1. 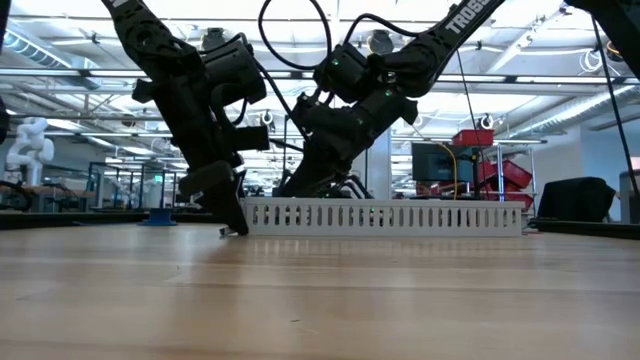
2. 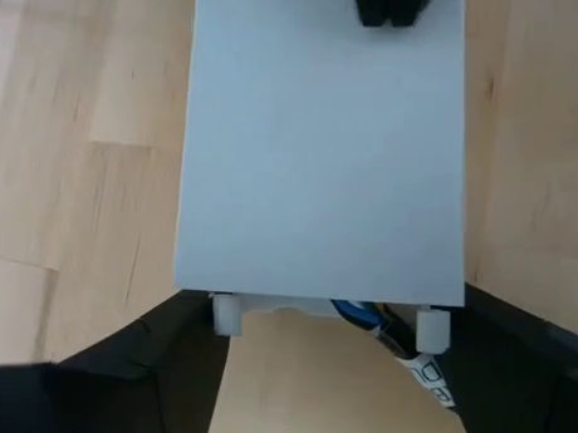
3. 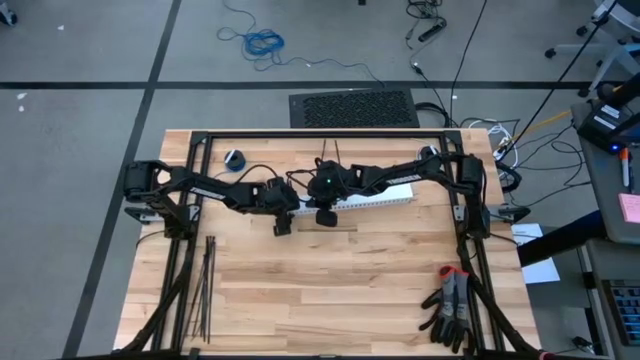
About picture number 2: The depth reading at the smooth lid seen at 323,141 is 8 centimeters.
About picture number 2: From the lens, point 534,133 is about 10 centimeters away.
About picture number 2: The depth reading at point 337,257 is 8 centimeters.
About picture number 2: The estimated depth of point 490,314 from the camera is 8 centimeters.
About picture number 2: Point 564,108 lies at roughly 10 centimeters from the camera.
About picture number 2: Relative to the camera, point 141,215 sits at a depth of 13 centimeters.
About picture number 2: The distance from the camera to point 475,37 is 11 centimeters.
